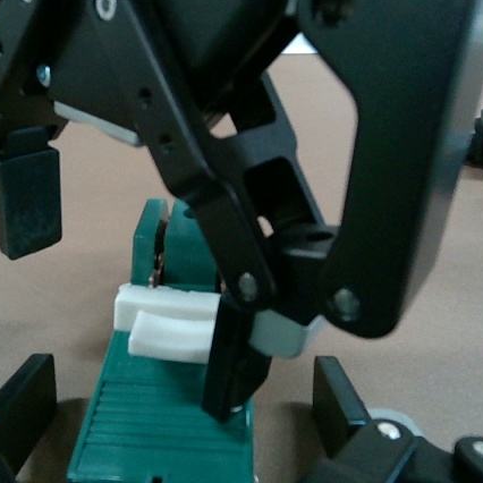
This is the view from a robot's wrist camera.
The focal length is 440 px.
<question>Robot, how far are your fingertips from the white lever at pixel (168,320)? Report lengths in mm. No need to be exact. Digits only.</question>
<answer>55</answer>
